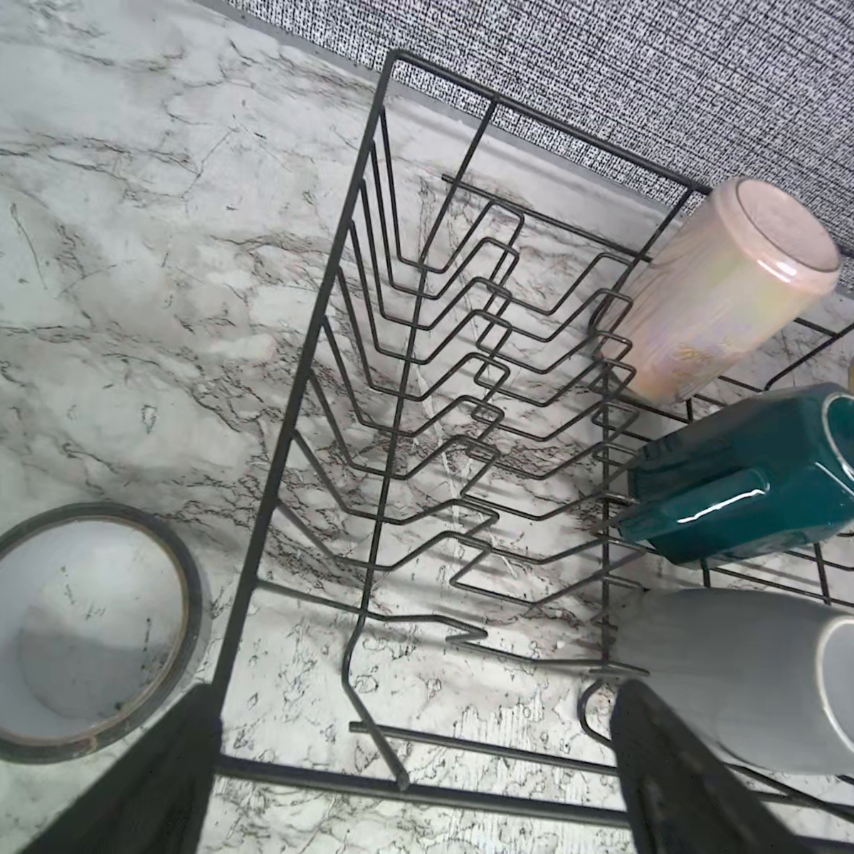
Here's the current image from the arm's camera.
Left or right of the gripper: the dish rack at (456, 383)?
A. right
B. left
A
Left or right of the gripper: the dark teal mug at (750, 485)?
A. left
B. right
B
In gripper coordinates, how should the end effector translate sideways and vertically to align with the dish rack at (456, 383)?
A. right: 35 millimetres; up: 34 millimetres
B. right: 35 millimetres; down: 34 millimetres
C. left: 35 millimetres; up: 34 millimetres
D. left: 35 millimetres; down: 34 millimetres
B
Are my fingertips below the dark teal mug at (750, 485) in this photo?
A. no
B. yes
B
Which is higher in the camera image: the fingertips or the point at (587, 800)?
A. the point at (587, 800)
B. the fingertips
B
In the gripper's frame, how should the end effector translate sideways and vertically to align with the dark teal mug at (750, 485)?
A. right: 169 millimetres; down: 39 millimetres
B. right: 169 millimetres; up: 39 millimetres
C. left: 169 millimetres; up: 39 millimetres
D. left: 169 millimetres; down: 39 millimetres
A
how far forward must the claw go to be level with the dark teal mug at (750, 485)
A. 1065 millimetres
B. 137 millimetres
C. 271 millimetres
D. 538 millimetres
B
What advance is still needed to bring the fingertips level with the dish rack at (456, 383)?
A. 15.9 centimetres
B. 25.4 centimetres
B
